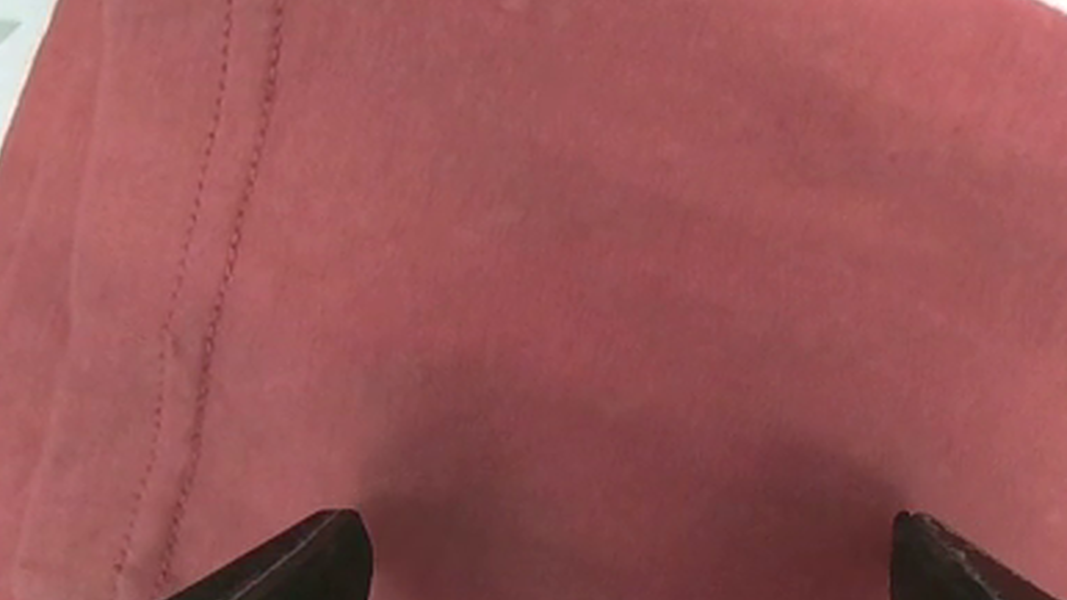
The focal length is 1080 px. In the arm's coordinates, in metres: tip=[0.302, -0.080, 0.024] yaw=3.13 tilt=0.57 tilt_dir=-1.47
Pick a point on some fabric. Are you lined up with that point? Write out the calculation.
Fabric: pixel (510, 181)
Where the gripper would land: (631, 506)
Error right in the picture ≈ -0.016 m
Error up in the picture ≈ 0.047 m
Picture right, in the arm's axes = (cos(yaw), sin(yaw)) = (cos(3.13), sin(3.13)) = (-1.000, 0.012)
Picture up, in the arm's axes = (-sin(yaw), cos(yaw)) = (-0.012, -1.000)
Move = error right × picture right + error up × picture up = -0.016 × (-1.000, 0.012) + 0.047 × (-0.012, -1.000) = (0.015, -0.047) m
New position = tip + move = (0.302, -0.080) + (0.015, -0.047) = (0.317, -0.127) m
Distance to move = √(0.015² + (-0.047)²) = 0.049 m
Lined up (within 0.02 m)? 0.049 ≥ 0.02, so no
